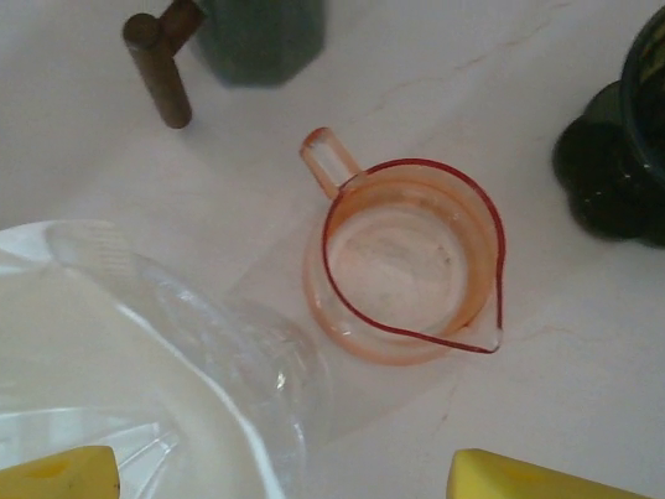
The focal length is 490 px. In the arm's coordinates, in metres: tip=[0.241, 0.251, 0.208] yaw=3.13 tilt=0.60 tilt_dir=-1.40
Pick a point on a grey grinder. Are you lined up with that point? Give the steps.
Grey grinder: at (260, 25)
Going straight down, the gripper lands at: (322, 393)
Gap right in the image ~ -0.029 m
Gap up in the image ~ 0.193 m
Image right, in the arm's axes = (cos(yaw), sin(yaw)) = (cos(3.13), sin(3.13)) = (-1.000, 0.012)
Image up, in the arm's axes = (-sin(yaw), cos(yaw)) = (-0.012, -1.000)
Move = gap right * image right + gap up * image up = -0.029 * (-1.000, 0.012) + 0.193 * (-0.012, -1.000) = (0.027, -0.193) m
Target = tip + move = (0.241, 0.251) + (0.027, -0.193) = (0.268, 0.058) m
Length of the move = sqrt(0.027**2 + (-0.193)**2) = 0.195 m
Lined up (within 0.02 m)? 0.195 >= 0.02, so no
